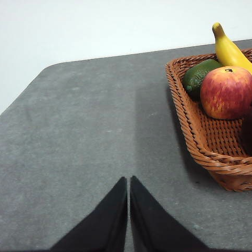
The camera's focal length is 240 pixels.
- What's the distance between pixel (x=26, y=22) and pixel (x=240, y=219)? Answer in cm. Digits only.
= 70.4
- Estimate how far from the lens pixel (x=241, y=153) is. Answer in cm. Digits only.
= 28.0
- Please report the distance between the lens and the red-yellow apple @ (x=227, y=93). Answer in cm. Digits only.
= 30.7
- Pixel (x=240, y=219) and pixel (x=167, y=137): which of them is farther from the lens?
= pixel (x=167, y=137)
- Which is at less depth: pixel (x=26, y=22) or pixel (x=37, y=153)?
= pixel (x=37, y=153)
